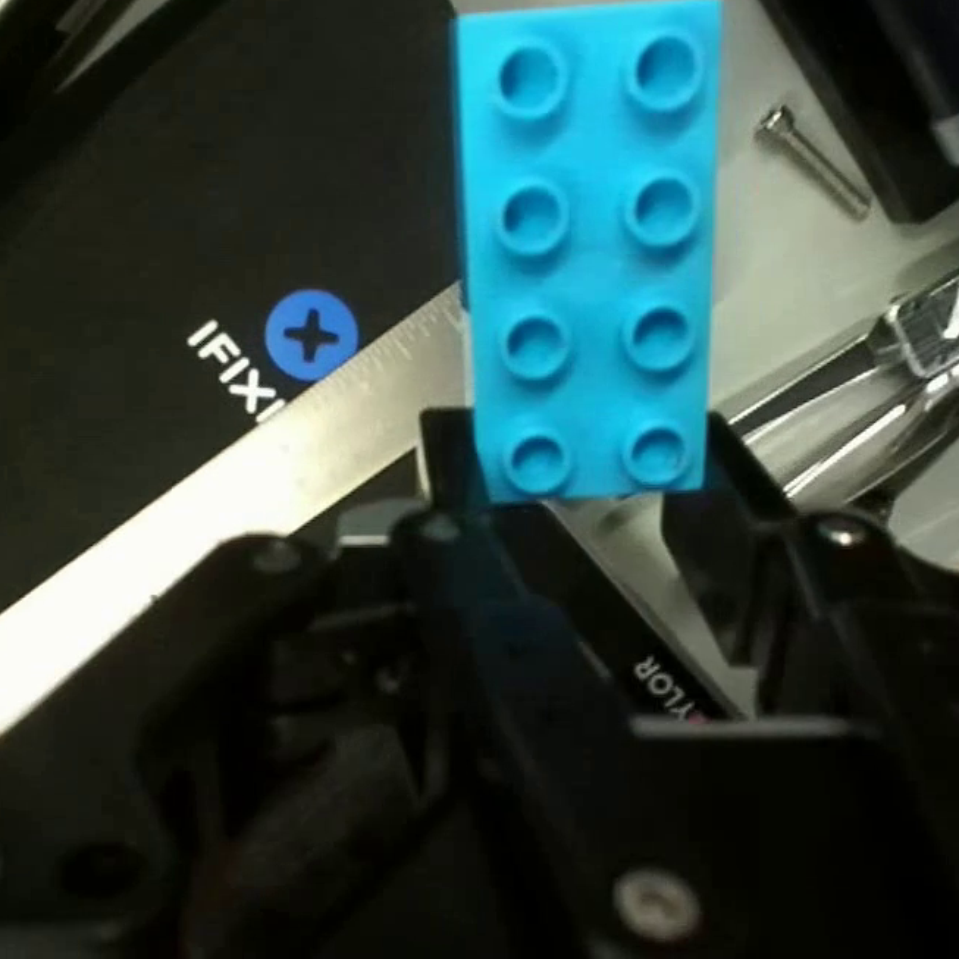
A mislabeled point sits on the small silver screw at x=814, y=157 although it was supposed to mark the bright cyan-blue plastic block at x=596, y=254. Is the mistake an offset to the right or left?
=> right
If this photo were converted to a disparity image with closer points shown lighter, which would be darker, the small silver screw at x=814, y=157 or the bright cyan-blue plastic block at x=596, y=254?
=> the small silver screw
